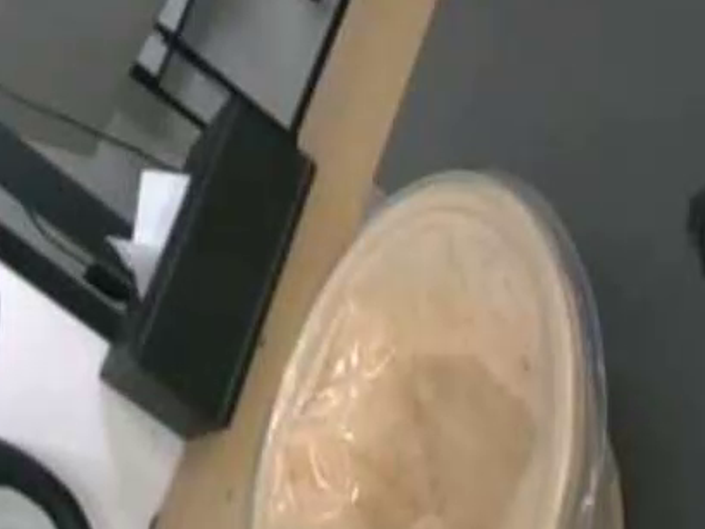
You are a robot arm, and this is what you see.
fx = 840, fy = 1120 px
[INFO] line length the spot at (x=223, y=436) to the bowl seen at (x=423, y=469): 35.6 cm
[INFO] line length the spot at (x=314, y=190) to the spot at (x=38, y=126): 143.0 cm
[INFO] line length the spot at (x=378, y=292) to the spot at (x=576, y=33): 16.9 cm
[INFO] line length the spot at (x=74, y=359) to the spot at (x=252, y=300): 17.1 cm
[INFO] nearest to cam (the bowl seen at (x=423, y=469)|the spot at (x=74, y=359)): the bowl seen at (x=423, y=469)
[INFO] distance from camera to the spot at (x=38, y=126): 194.4 cm
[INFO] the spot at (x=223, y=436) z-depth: 66.1 cm
